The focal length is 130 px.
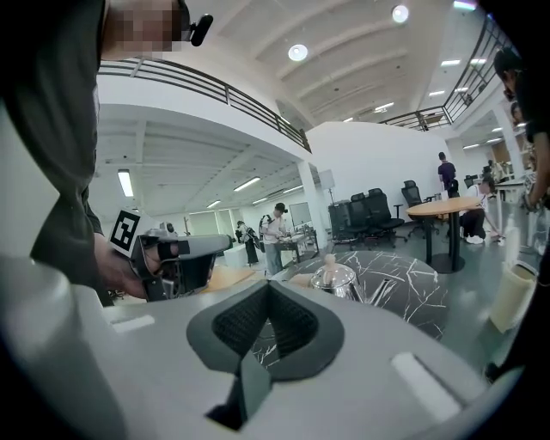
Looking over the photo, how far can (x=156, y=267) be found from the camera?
0.147 m

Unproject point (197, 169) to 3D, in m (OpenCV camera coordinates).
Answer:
(-1.806, -1.130, 2.776)

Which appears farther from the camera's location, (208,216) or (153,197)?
(208,216)

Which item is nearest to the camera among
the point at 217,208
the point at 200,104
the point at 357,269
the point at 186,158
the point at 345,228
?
the point at 357,269

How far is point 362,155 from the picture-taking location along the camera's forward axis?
2.996m

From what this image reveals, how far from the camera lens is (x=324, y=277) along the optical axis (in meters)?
0.252

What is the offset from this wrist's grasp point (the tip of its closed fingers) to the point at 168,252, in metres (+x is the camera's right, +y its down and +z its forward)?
(-0.140, -0.002, 0.046)

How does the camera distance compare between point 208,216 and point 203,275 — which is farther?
point 208,216

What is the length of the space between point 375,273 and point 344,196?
137.18 inches

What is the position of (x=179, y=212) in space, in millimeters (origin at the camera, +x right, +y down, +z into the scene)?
(-4390, -188, 5365)

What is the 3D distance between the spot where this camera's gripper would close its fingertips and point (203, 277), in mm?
150

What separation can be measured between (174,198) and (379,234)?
20.195ft

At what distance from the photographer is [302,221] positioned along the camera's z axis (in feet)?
17.187

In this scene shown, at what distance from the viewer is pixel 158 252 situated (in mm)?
146

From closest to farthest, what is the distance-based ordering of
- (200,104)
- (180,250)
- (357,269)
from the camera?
(180,250), (357,269), (200,104)

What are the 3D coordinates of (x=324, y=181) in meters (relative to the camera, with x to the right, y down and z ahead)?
(1.136, -0.766, 2.682)

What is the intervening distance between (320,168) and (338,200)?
1.150 metres

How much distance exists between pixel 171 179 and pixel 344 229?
4.333 metres

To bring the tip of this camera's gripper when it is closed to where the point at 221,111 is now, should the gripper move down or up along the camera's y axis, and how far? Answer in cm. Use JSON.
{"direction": "up", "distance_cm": 155.4}

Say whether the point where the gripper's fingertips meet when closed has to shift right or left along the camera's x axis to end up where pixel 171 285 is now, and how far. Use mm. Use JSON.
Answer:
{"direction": "left", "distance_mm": 139}

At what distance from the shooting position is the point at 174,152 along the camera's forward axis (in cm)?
188.6

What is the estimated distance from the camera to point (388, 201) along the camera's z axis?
2.686 metres

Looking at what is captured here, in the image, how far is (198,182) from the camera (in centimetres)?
344.8

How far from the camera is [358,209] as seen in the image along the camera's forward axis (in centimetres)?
263.7

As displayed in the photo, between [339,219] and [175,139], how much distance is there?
363.5 cm

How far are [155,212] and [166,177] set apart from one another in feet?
10.801

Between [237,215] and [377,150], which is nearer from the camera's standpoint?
[377,150]
